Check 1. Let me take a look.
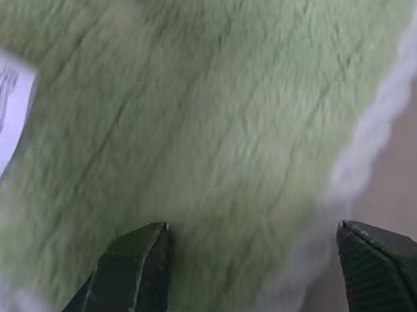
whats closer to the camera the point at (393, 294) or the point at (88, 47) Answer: point at (393, 294)
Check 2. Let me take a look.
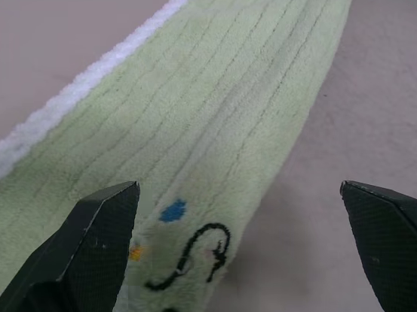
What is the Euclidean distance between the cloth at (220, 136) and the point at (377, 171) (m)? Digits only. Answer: 0.088
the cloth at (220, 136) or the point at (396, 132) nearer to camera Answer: cloth at (220, 136)
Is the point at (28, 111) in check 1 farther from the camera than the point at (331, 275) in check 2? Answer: Nope.
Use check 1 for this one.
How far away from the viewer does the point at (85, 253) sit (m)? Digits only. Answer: 0.098
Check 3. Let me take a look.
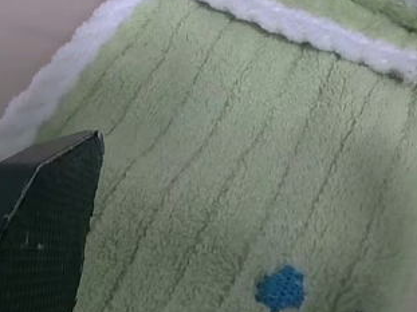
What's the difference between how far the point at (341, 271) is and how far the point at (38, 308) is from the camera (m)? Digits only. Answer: 0.050
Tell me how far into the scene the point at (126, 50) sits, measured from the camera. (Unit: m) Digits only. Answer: 0.148
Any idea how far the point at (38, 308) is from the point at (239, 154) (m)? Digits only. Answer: 0.071
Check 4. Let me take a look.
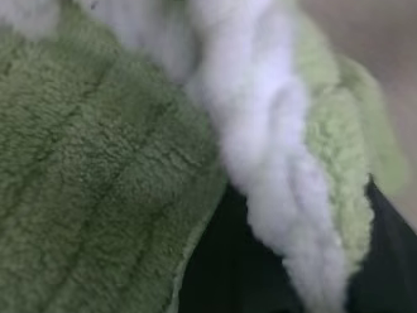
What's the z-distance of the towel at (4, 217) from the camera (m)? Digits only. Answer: 0.084
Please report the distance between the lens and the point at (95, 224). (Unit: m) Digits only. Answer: 0.090
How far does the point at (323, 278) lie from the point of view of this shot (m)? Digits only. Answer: 0.061
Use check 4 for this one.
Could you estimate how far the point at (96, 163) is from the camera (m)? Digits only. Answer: 0.092
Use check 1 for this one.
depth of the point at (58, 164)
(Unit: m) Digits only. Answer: 0.096
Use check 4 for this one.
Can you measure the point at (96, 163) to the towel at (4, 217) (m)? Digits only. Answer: 0.018
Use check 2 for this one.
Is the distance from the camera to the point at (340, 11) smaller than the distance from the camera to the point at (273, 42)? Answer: Nope.
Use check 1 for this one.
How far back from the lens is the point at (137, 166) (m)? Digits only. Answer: 0.100
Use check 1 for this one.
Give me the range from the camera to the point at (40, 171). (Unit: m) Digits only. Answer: 0.095
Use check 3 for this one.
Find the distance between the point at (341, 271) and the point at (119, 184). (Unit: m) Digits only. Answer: 0.056
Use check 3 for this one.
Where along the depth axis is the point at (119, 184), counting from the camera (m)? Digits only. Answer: 0.129
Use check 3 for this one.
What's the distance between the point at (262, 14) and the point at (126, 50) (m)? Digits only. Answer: 0.040
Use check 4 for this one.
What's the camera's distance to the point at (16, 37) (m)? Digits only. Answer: 0.090
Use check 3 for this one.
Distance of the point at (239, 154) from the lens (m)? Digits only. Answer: 0.134
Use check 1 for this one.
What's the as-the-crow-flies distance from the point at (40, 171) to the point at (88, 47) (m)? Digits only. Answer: 0.026
